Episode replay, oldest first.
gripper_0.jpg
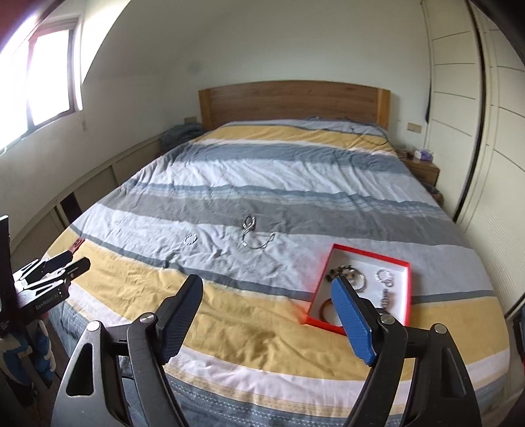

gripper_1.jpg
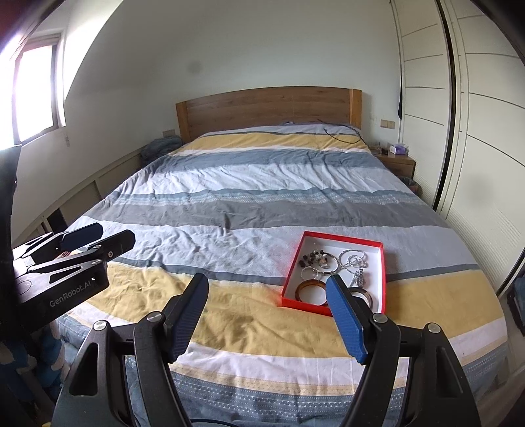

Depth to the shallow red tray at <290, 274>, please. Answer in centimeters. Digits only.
42.0
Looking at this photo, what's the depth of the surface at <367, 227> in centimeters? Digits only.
54.1
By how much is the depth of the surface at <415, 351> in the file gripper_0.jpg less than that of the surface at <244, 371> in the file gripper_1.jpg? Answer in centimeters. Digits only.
20.7
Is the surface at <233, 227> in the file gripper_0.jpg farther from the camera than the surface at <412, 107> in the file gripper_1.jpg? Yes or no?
no
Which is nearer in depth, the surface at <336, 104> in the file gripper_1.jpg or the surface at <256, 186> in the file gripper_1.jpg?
surface at <256, 186> in the file gripper_1.jpg
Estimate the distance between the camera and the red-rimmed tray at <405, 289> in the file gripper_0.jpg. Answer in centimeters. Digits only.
36.1
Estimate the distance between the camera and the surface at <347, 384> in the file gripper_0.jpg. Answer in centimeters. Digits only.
23.6
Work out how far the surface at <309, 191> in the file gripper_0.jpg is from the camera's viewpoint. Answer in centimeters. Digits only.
75.5
